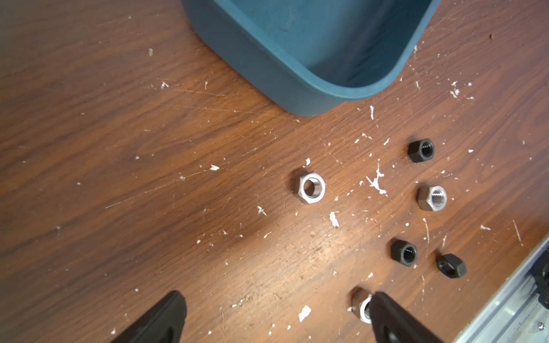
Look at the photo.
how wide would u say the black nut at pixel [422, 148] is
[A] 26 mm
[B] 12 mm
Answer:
[A] 26 mm
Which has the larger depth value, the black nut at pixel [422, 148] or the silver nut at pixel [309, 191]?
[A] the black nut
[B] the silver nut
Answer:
[A] the black nut
